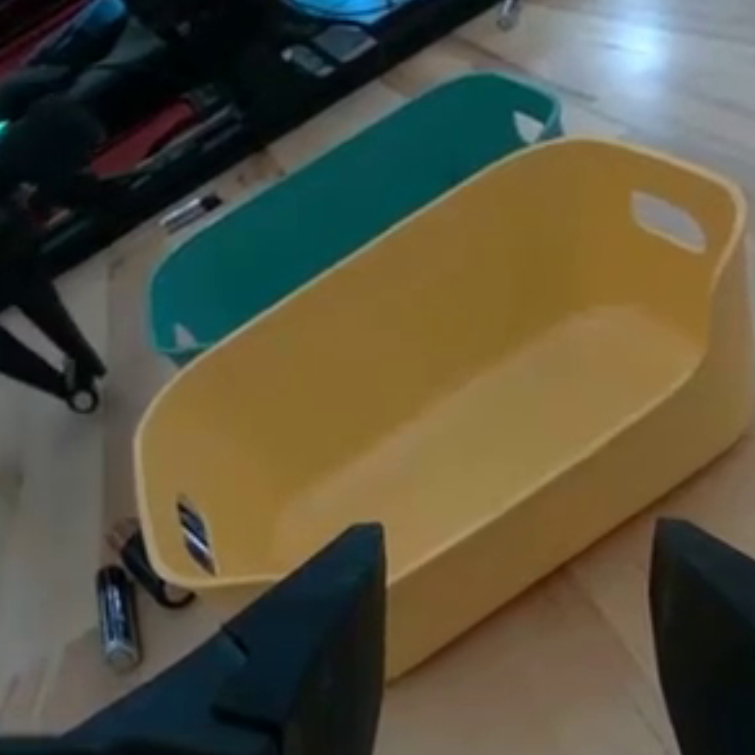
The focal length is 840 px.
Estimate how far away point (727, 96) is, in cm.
35.3
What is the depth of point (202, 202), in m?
0.585
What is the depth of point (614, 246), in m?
0.250
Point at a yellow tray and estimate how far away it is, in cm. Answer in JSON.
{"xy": [477, 394], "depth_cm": 26.7}
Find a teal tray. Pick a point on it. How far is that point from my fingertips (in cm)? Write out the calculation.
Where the fingertips would meet: pixel (510, 551), depth ~ 10.9 cm
Teal tray: pixel (308, 221), depth ~ 34.1 cm
Ahead = object depth - fingertip depth = 34.1 - 10.9 = 23.2 cm
Right of the fingertips ~ -5.9 cm
Down from the fingertips ~ -9.4 cm
Total distance = sqrt(ahead**2 + right**2 + down**2) = sqrt(23.2**2 + (-5.9)**2 + (-9.4)**2) = 25.7 cm
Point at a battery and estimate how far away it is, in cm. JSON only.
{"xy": [120, 614], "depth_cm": 26.5}
